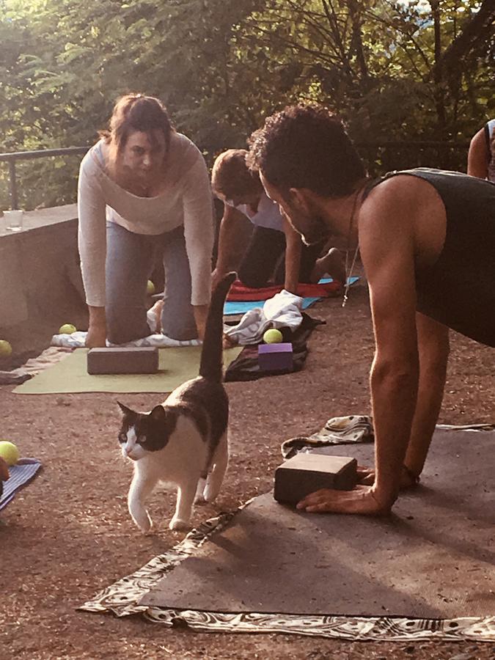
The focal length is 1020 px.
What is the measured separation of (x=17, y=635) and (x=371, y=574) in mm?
871

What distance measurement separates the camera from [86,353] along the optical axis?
5.53 metres

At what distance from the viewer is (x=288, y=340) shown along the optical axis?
18.8ft

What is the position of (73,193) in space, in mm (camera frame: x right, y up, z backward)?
(-1749, 1369, -10258)

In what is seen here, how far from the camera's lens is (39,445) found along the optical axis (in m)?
3.96

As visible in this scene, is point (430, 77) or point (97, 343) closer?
point (97, 343)

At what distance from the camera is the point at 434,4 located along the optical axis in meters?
10.4

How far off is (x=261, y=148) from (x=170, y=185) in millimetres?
2476

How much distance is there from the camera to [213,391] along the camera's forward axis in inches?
128

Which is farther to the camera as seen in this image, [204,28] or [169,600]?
[204,28]

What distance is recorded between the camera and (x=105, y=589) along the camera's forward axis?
253 cm

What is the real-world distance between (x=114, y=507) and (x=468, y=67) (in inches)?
318

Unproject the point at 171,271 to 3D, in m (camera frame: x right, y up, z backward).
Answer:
(-0.44, 0.34, -5.87)

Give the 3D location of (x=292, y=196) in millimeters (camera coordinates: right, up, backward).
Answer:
(126, 370, -2820)

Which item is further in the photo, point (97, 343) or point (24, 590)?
point (97, 343)

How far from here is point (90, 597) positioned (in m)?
2.54

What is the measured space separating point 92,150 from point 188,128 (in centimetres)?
478

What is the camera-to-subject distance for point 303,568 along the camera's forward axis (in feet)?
8.57

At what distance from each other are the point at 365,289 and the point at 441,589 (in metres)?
5.23

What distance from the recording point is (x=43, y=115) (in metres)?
11.8

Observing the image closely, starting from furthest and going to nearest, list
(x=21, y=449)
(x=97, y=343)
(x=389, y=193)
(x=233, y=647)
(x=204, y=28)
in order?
1. (x=204, y=28)
2. (x=97, y=343)
3. (x=21, y=449)
4. (x=389, y=193)
5. (x=233, y=647)

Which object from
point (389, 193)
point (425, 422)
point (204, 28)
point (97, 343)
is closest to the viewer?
point (389, 193)

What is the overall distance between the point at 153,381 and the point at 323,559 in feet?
8.03
